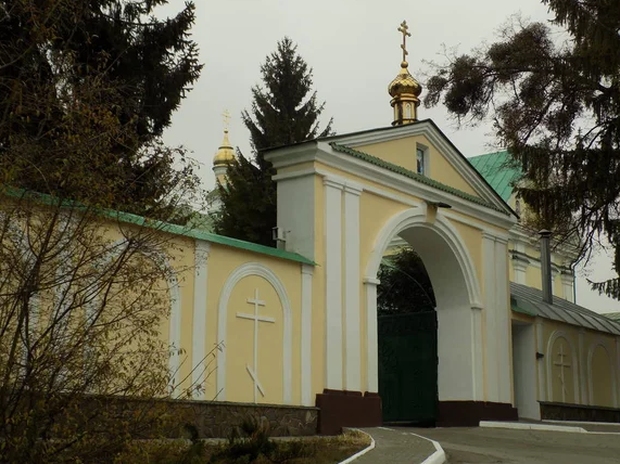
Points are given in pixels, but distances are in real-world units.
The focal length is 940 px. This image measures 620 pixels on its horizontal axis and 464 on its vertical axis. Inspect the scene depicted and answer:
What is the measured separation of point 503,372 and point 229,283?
8.56 m

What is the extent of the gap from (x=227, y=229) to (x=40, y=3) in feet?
65.8

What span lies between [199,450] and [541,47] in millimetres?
13179

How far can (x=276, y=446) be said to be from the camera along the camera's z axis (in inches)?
401

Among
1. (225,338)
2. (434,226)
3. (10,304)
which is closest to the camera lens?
(10,304)

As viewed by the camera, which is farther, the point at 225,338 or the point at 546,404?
the point at 546,404

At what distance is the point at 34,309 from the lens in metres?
7.18

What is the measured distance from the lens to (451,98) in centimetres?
1988

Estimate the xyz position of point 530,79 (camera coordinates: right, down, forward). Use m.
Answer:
(4.38, -3.03, 18.75)

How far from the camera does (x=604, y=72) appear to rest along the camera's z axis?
54.2ft

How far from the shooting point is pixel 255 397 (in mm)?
14597

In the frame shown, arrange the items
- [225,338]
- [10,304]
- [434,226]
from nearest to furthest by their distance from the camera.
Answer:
1. [10,304]
2. [225,338]
3. [434,226]

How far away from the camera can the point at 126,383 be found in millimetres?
7098

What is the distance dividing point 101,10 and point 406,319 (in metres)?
10.3

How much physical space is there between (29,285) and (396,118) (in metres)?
17.2

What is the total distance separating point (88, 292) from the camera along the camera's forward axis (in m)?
7.06

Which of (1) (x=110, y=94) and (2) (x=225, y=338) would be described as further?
(2) (x=225, y=338)

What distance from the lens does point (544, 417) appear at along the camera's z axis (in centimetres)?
2195

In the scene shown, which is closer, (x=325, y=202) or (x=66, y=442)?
(x=66, y=442)

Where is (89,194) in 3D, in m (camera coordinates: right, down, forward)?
(-1.58, -0.27, 6.78)

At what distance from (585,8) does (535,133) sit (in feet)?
11.2

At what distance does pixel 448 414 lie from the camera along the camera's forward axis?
19.8m

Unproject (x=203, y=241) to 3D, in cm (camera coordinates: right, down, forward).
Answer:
(-158, 14, 1405)
